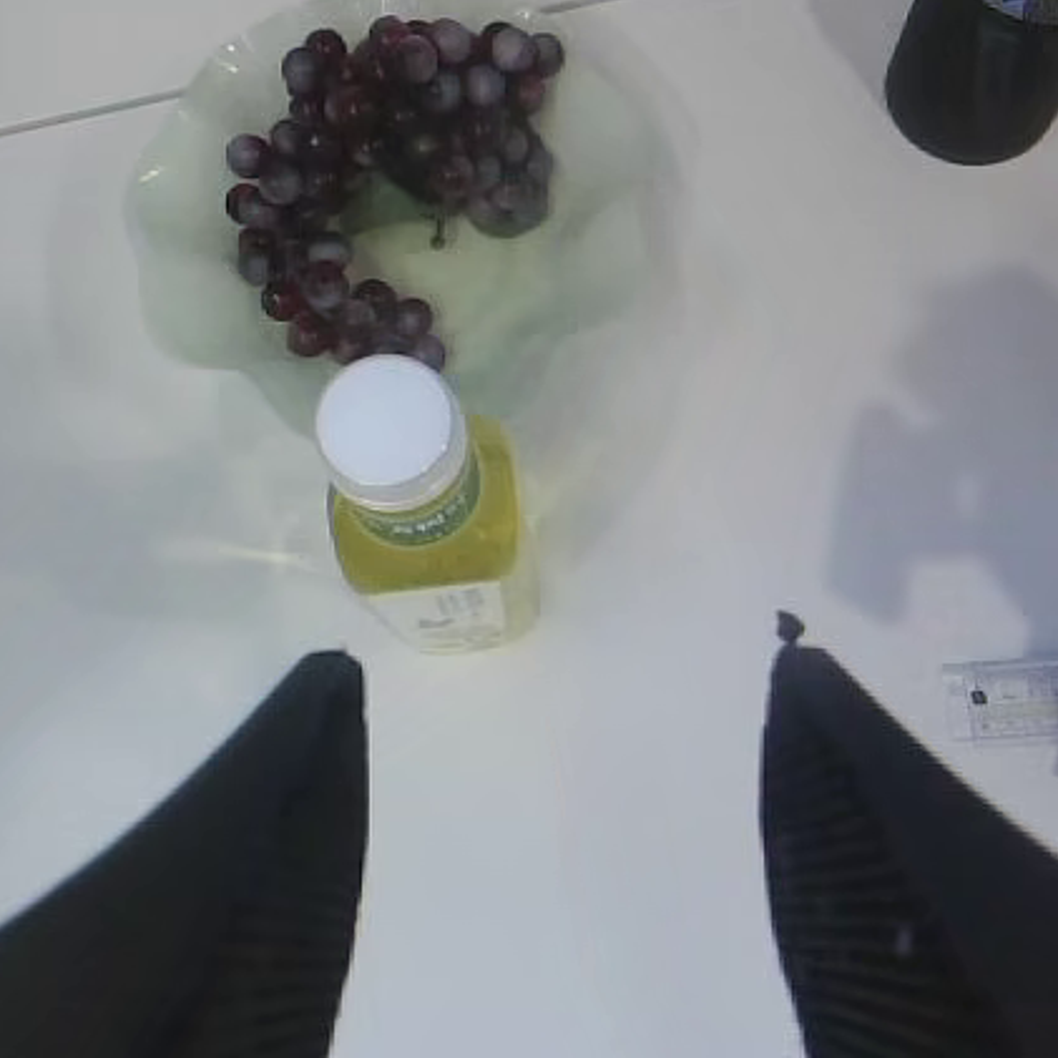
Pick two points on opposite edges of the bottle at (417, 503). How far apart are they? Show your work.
True span ≈ 5.9 cm
Edge pixels: (331, 516), (515, 489)
Apparent span = √((515 - 331)² + (516 - 489)²) = 186 px
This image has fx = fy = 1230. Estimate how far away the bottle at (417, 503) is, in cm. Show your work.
Depth = focal length · true span / apparent span = 1230 · 5.9 / 186 = 39.0 cm
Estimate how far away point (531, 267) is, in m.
0.573
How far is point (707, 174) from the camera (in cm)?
59.1
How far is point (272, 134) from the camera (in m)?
0.543
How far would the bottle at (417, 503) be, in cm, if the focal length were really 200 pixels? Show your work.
Depth = focal length · true span / apparent span = 200 · 5.9 / 186 = 6.3 cm
